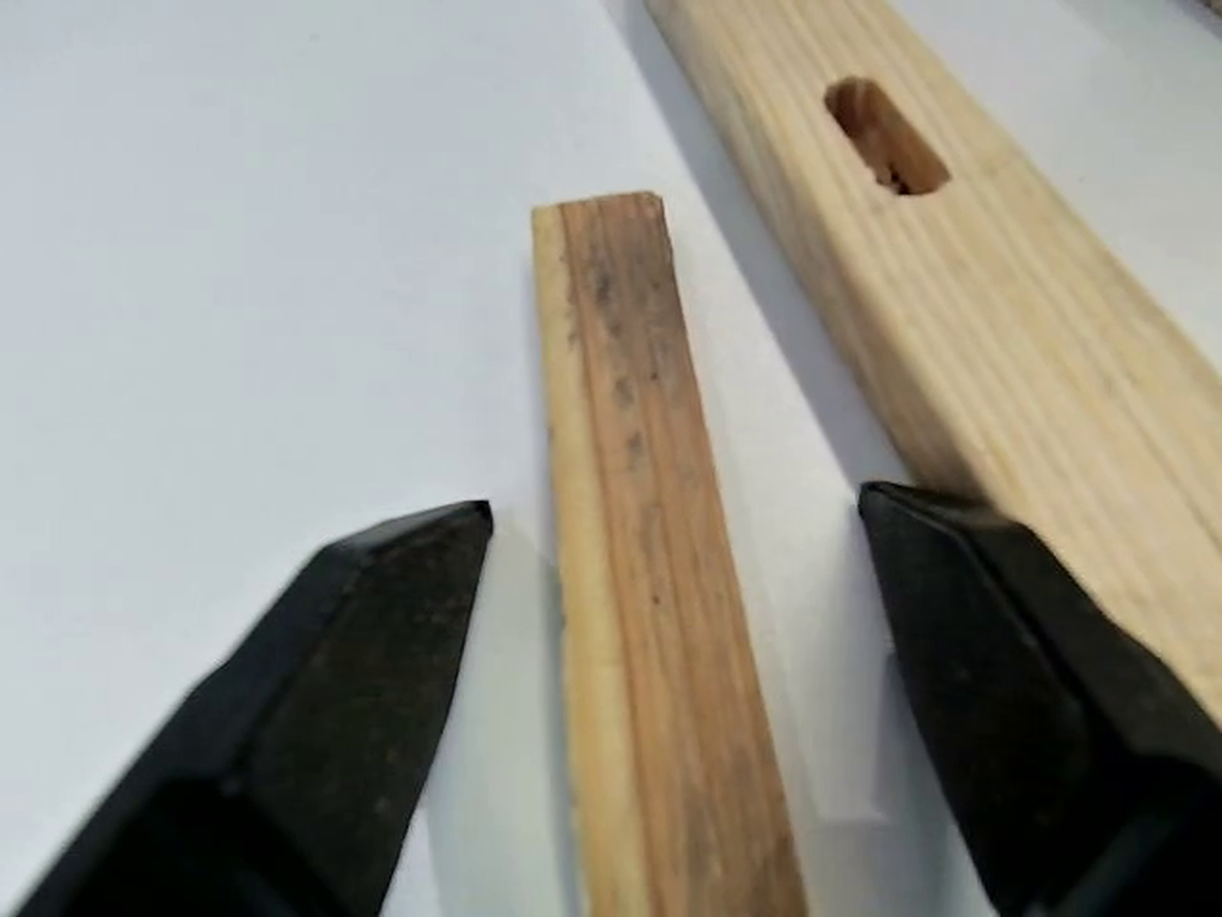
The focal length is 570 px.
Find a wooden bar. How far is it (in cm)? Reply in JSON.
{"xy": [680, 797], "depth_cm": 7.0}
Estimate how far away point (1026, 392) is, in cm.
8.5
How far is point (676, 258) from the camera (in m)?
0.12
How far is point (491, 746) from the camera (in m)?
0.09
